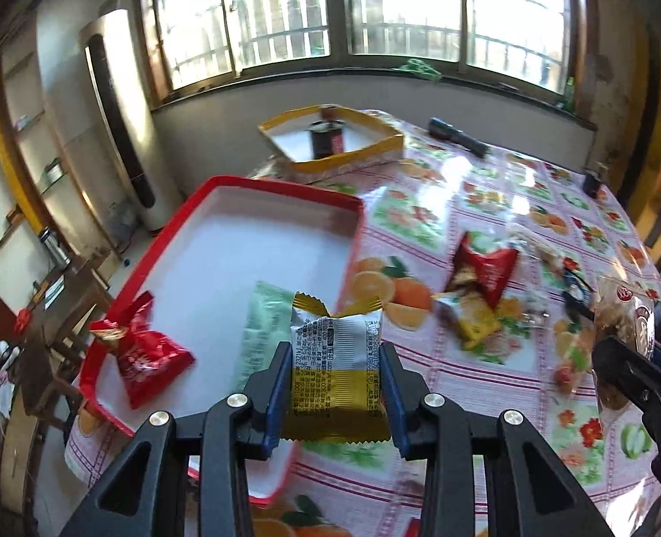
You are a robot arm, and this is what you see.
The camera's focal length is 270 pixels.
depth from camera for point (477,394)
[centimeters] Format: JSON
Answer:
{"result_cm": 19.5}
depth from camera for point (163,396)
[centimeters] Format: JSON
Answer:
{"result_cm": 17.6}
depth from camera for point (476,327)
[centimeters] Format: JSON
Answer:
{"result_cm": 22.6}
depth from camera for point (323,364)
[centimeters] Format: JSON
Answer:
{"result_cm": 11.5}
